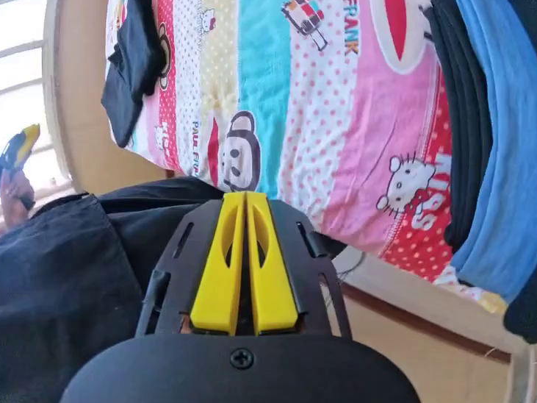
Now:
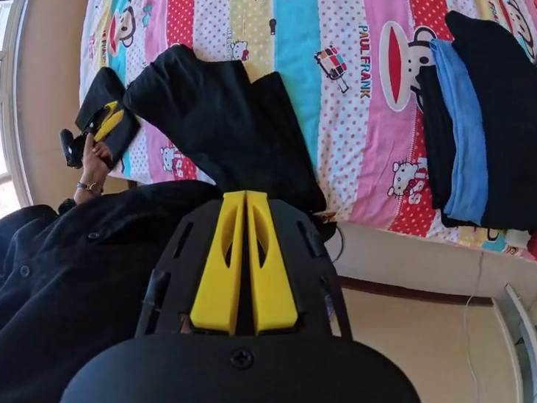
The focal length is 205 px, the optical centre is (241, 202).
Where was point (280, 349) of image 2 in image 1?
on the gripper
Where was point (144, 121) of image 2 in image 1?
[143, 98]
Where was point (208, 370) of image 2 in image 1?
on the gripper
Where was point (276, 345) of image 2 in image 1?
on the gripper
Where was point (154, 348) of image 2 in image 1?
on the gripper
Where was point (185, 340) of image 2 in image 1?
on the gripper
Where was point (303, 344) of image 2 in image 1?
on the gripper
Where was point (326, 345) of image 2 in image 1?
on the gripper
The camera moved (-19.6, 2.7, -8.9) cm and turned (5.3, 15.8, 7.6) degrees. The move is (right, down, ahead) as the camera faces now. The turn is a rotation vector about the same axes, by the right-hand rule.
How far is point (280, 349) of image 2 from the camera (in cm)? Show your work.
In image 1: it moves with the camera, so can't triangulate
Depth ≈ 4.7 cm
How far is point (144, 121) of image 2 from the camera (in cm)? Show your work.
In image 1: (143, 98)
Lens distortion: too large to triangulate
Depth ≈ 58.4 cm
